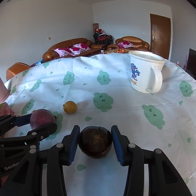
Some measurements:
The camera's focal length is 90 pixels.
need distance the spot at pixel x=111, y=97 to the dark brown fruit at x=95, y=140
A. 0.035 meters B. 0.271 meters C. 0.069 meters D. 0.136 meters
D.
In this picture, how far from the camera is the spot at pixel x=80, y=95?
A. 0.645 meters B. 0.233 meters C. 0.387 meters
B.
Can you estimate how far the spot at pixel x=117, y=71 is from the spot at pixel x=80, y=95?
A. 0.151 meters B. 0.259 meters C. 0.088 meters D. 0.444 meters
A.
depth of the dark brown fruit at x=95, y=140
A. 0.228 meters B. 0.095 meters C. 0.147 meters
B.
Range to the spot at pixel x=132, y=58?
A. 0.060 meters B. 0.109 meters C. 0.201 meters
C.
